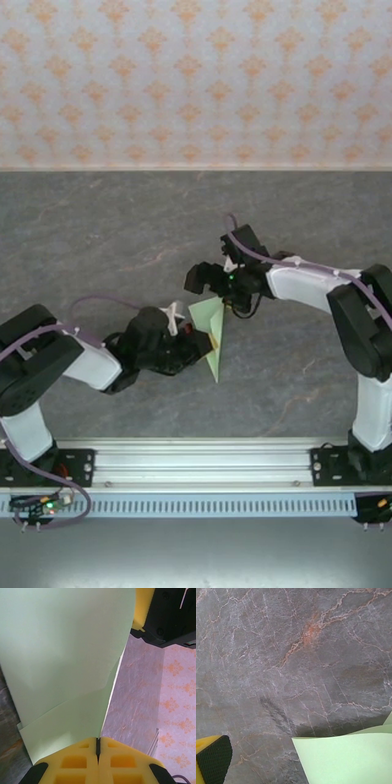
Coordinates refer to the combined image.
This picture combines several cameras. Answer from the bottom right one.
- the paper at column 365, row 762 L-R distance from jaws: Right 2.6 cm.
